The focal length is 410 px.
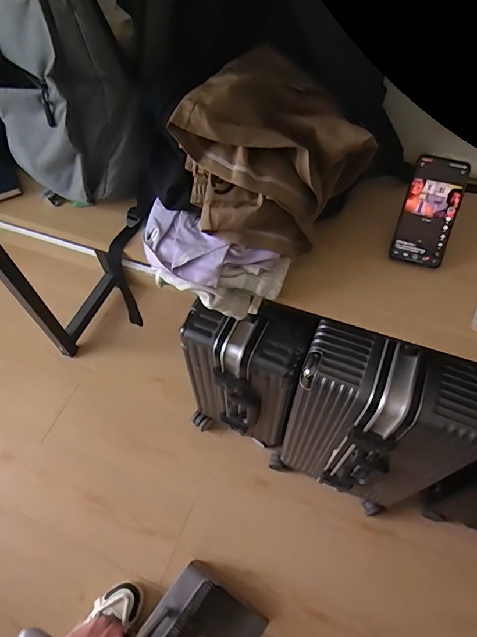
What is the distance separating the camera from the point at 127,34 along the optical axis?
59.9 cm

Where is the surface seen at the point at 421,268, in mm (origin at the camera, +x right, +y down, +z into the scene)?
(285, -79, 643)

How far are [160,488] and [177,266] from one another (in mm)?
787

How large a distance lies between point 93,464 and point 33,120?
92.3cm

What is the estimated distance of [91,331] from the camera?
1.391m

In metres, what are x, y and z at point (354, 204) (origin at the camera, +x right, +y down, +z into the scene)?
(0.194, -0.190, 0.689)

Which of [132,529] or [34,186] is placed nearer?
[34,186]

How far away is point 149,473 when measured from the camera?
1169mm

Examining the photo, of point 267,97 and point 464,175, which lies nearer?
point 267,97

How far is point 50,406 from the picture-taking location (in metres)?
1.263

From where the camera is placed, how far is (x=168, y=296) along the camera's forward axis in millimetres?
1374

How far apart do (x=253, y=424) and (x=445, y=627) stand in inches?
26.24

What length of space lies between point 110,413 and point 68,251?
23.57 inches

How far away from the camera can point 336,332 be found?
2.288 feet

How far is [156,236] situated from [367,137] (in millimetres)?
325

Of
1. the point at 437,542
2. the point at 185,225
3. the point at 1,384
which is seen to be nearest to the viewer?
the point at 185,225

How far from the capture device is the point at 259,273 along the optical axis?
0.589 meters

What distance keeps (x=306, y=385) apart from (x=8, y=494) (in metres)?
0.977

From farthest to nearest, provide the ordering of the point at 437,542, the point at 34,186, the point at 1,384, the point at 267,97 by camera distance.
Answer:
the point at 1,384, the point at 437,542, the point at 34,186, the point at 267,97

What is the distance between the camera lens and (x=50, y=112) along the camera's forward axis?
2.036 feet

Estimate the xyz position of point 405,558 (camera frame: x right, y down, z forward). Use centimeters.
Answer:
(41.7, 60.1, 103.3)

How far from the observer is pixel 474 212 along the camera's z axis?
0.716 m
